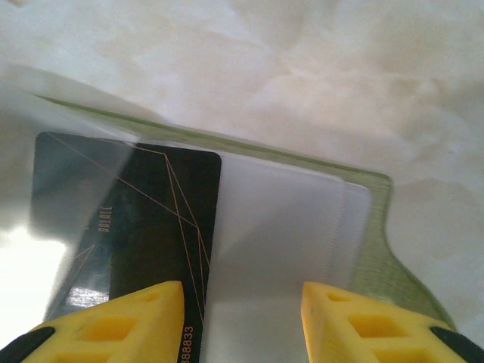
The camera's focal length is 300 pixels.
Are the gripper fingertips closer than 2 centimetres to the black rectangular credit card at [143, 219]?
no

